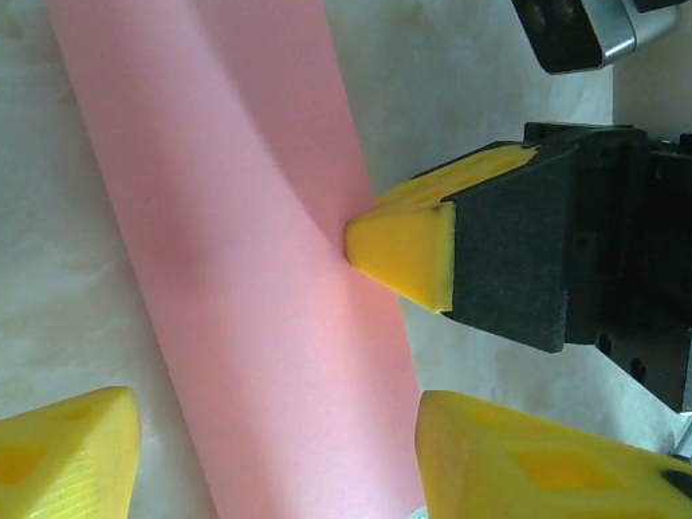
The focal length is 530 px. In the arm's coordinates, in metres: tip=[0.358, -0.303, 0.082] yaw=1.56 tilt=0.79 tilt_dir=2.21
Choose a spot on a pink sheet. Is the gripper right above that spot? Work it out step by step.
Pink sheet: at (204, 71)
Where the gripper would land: (129, 344)
Gap right in the image ≈ 0.018 m
Gap up in the image ≈ 0.077 m
Image right, in the arm's axes = (cos(yaw), sin(yaw)) = (cos(1.56), sin(1.56)) = (0.011, 1.000)
Image up, in the arm's axes = (-sin(yaw), cos(yaw)) = (-1.000, 0.011)
Move = gap right × image right + gap up × image up = 0.018 × (0.011, 1.000) + 0.077 × (-1.000, 0.011) = (-0.077, 0.019) m
Target = tip + move = (0.358, -0.303) + (-0.077, 0.019) = (0.281, -0.284) m
Length of the move = √((-0.077)² + 0.019²) = 0.079 m
Lined up (within 0.02 m)? 0.079 ≥ 0.02, so no
